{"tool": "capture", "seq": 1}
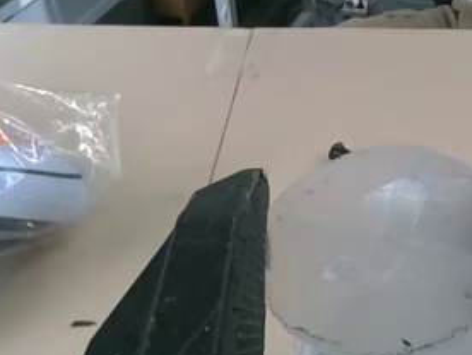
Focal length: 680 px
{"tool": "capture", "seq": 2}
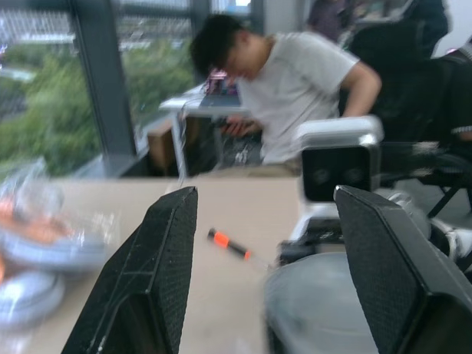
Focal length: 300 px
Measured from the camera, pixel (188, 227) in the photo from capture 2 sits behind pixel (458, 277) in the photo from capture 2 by 1.2 inches.
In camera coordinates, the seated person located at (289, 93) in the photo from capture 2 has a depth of 42.2 inches.
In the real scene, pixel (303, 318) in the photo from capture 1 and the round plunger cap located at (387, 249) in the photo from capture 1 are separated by 0.6 inches, point to point.
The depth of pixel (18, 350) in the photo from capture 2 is 13.6 inches.
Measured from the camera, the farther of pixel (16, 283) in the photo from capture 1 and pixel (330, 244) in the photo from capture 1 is pixel (16, 283) in the photo from capture 1.
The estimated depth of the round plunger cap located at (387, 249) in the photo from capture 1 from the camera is 3.9 inches.
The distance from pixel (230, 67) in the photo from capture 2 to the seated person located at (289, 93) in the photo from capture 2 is 8.8 inches.
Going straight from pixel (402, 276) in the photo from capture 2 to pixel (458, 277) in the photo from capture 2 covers 0.4 inches.
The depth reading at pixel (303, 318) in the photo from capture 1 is 3.9 inches.
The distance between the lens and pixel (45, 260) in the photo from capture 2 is 15.3 inches.
